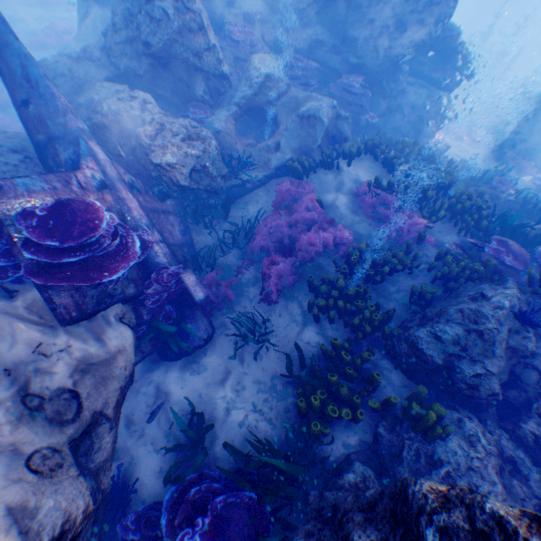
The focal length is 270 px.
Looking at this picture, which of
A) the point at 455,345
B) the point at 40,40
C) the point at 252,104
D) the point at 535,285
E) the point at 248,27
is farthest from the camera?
the point at 40,40

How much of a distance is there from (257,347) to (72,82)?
33.5 ft

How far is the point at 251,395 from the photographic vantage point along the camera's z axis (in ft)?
17.9

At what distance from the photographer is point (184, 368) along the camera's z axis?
246 inches

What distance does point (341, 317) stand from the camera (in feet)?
20.4

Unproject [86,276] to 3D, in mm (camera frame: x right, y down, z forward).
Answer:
(-2990, 103, 4398)

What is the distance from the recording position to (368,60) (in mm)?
11062

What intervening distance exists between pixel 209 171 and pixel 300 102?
5.88 m

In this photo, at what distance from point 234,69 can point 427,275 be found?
10529 millimetres

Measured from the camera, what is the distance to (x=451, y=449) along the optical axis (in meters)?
3.98

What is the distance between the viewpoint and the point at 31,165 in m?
6.67

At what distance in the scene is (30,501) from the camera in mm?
2559

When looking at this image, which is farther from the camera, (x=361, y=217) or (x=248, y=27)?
(x=248, y=27)

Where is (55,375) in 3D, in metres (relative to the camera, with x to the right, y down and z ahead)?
(-2.89, 1.42, 3.64)

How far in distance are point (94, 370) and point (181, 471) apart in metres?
2.38

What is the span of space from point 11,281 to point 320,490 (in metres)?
6.00

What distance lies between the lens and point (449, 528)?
209cm

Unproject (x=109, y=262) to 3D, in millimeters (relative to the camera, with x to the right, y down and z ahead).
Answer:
(-2814, -140, 4727)

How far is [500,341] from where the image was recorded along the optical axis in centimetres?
451

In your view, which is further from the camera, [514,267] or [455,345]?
[514,267]

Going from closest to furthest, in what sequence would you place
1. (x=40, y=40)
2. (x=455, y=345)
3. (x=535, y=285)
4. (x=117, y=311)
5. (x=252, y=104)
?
(x=455, y=345) → (x=117, y=311) → (x=535, y=285) → (x=252, y=104) → (x=40, y=40)

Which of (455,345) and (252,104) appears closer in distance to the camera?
(455,345)

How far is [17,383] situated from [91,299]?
168 centimetres
